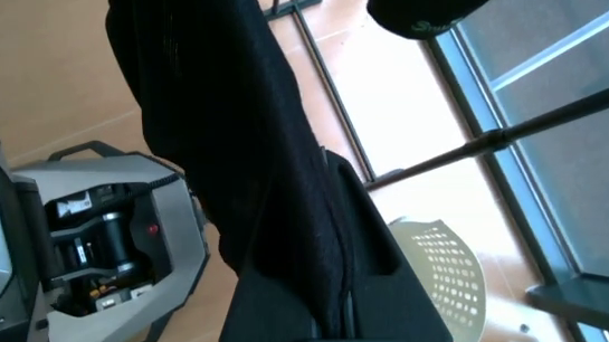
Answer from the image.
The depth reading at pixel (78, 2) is 119.8 cm.
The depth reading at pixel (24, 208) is 46.3 cm.
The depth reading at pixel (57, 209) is 92.7 cm.
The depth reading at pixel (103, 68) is 118.3 cm.
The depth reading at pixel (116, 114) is 117.4 cm.
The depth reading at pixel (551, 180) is 136.2 cm.
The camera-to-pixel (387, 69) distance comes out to 141.3 cm.
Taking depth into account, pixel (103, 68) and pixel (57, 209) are 51.3 cm apart.
